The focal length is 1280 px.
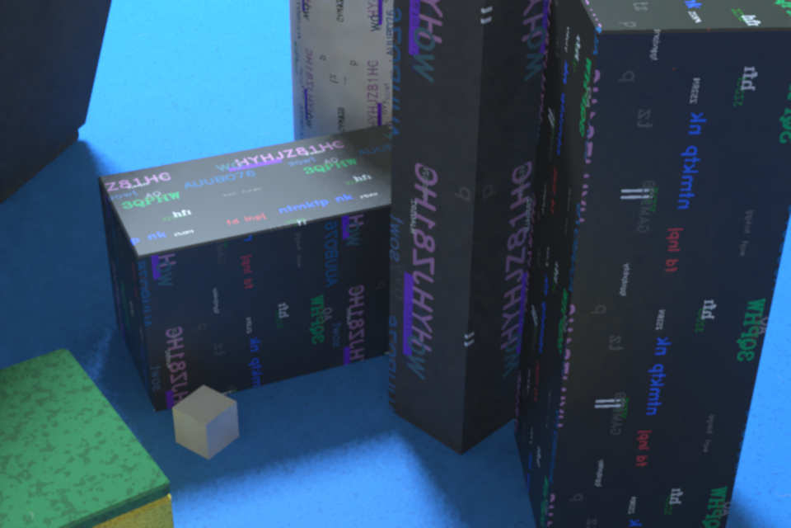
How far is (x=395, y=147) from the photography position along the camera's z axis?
0.45m

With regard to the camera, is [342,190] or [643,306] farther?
[342,190]

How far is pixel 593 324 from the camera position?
0.39 meters

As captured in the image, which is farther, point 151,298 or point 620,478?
point 151,298

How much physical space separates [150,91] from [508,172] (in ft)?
1.27

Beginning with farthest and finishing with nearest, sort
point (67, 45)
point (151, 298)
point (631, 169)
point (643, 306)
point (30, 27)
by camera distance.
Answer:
1. point (67, 45)
2. point (30, 27)
3. point (151, 298)
4. point (643, 306)
5. point (631, 169)

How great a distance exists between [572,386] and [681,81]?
0.352 ft

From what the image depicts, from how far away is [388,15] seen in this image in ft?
1.83

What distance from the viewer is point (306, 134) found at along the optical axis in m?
0.60

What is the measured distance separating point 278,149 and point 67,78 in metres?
0.17

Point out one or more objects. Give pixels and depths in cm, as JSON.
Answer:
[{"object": "cube", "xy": [206, 421], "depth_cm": 48.4}]

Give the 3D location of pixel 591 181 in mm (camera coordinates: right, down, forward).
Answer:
(56, -24, 367)

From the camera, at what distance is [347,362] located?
0.54 meters

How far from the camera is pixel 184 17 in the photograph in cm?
87.3

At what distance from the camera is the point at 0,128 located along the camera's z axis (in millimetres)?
610

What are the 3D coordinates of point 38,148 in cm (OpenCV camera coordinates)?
(-18.7, -6.1, 66.7)

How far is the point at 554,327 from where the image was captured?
41.6 cm

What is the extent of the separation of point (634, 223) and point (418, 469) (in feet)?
0.52
